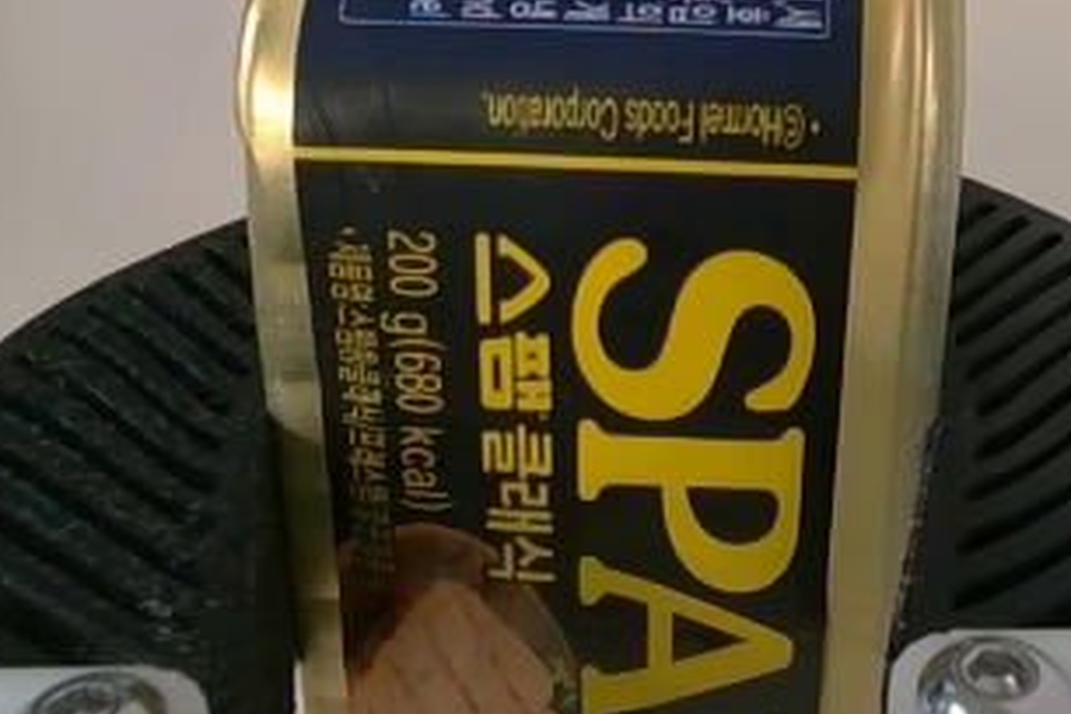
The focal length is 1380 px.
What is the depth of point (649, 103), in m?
0.084
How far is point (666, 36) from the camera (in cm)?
8.5
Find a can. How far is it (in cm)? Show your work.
Position in the image: (603, 138)
Opposite edges: (267, 393), (936, 393)
Size in the image = 936 - 267 = 669 px
Actual size: about 4.4 cm
Depth = focal length * actual size / size in the image = 1380 * 4.4 / 669 = 9.1 cm
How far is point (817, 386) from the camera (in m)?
0.089
